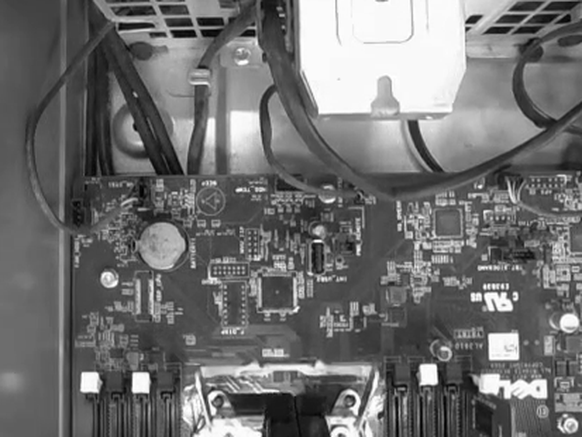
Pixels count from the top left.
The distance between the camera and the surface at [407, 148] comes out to 25.7 cm.
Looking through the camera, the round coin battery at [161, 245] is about 23.3 cm away.
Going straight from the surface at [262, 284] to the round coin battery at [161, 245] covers 4.6 cm.
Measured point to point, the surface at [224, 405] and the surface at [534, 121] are 17.5 cm apart.
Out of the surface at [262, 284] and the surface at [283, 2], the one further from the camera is the surface at [262, 284].
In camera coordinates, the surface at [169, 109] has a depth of 25.6 cm.
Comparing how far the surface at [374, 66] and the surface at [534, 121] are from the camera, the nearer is the surface at [374, 66].
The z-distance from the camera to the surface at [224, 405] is 23.3 cm.
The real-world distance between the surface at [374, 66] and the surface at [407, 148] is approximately 10.0 cm.
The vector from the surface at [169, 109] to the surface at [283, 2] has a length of 9.5 cm.
